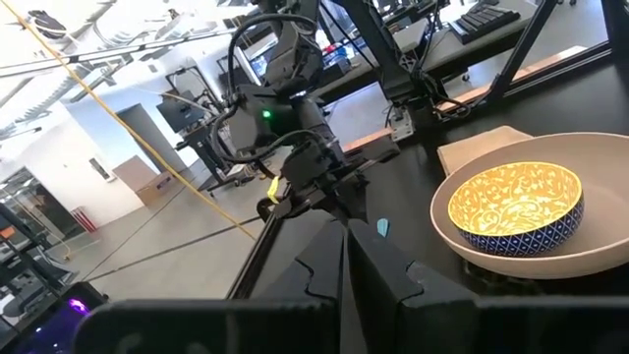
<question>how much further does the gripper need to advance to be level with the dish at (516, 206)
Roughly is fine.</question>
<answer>0.23 metres more.</answer>
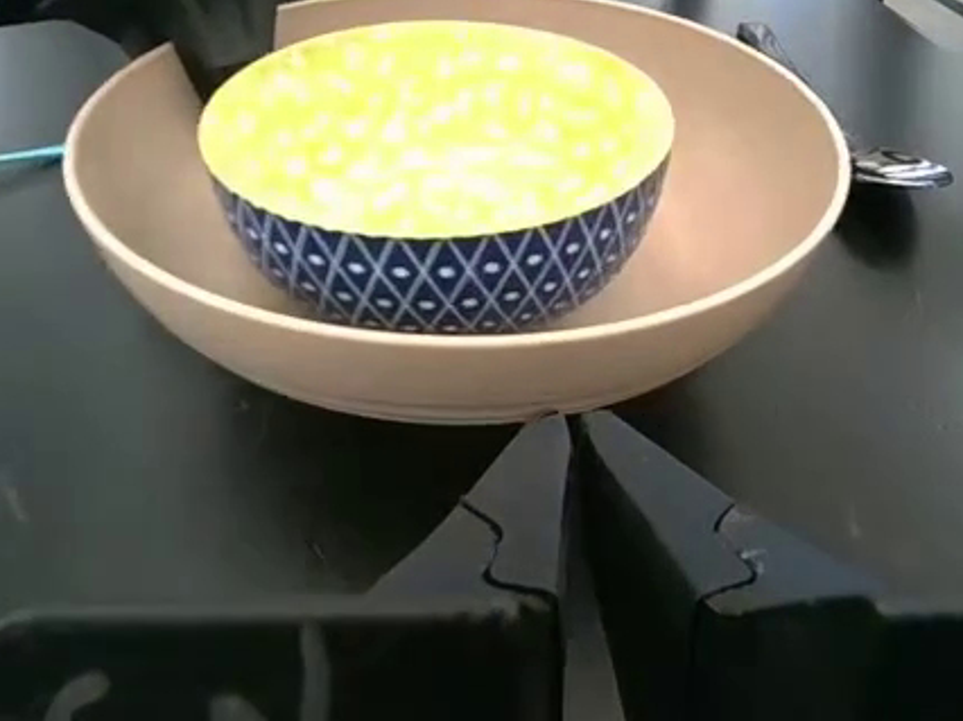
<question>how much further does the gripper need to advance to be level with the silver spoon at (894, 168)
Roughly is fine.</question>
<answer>0.22 metres more.</answer>
